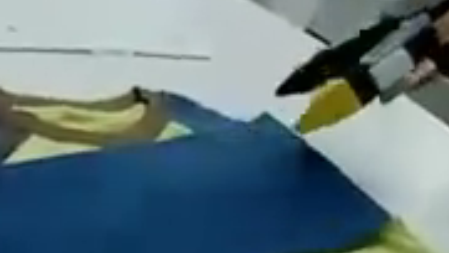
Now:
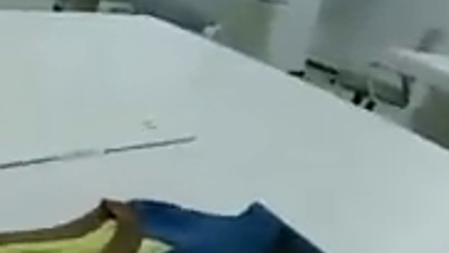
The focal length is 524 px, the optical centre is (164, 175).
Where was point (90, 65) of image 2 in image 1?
out of view
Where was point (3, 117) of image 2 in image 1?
[40, 14]
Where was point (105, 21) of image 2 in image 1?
out of view
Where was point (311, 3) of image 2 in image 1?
out of view
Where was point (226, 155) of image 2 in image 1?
[239, 76]
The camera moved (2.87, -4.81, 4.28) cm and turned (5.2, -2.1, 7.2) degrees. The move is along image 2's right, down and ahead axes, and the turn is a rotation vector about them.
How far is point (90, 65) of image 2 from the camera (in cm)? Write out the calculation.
In image 1: out of view, so can't triangulate
Depth by eye ≈ 72.5 cm
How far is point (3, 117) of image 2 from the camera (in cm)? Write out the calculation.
In image 1: (40, 14)
Lens distortion: too large to triangulate
Depth by eye ≈ 49.1 cm
